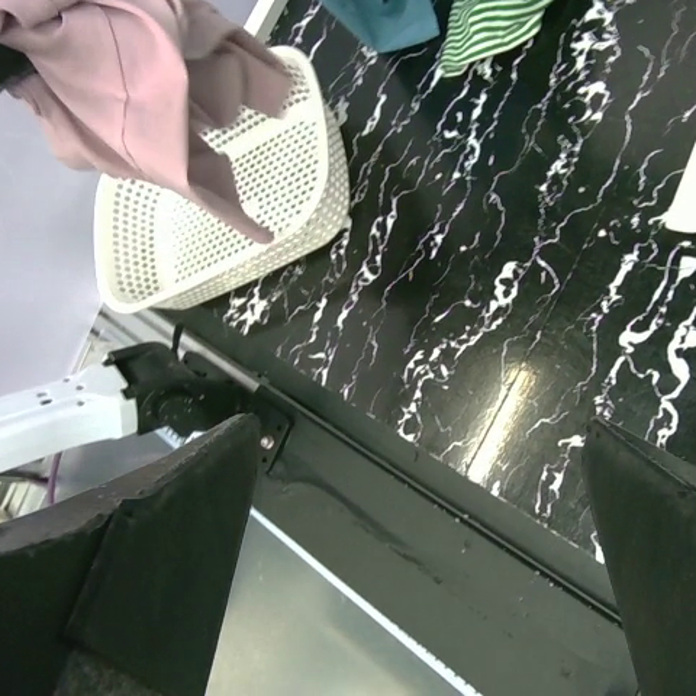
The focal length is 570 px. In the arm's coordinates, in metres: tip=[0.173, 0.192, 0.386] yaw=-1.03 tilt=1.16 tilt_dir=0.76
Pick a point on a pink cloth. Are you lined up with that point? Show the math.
Pink cloth: at (134, 76)
Going straight down, the gripper lands at: (627, 470)
Gap right in the image ≈ -0.258 m
Gap up in the image ≈ 0.264 m
Image right, in the arm's axes = (cos(yaw), sin(yaw)) = (cos(-1.03), sin(-1.03)) = (0.515, -0.857)
Image up, in the arm's axes = (-sin(yaw), cos(yaw)) = (0.857, 0.515)
Move = gap right × image right + gap up × image up = -0.258 × (0.515, -0.857) + 0.264 × (0.857, 0.515) = (0.093, 0.357) m
Target = tip + move = (0.173, 0.192) + (0.093, 0.357) = (0.266, 0.549) m
Length of the move = √(0.093² + 0.357²) = 0.369 m
Lined up (within 0.02 m)? 0.369 ≥ 0.02, so no
